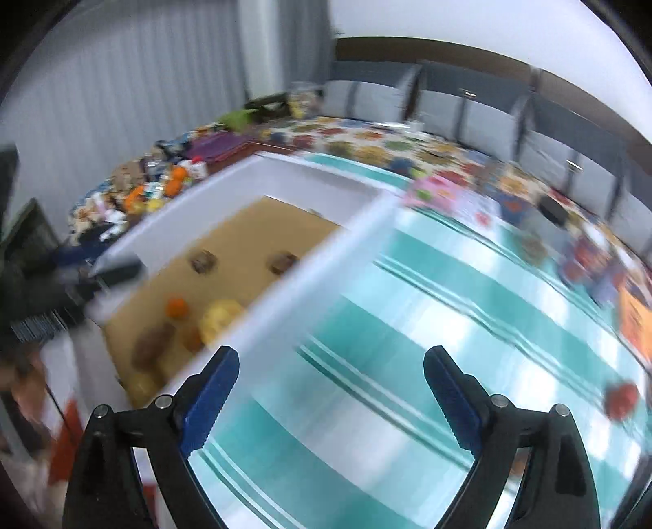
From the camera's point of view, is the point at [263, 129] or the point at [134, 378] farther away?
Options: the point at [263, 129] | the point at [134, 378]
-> the point at [263, 129]
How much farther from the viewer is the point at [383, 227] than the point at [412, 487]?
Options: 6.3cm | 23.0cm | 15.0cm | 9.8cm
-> 15.0cm
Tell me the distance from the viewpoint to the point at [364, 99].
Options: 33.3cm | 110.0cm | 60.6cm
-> 110.0cm
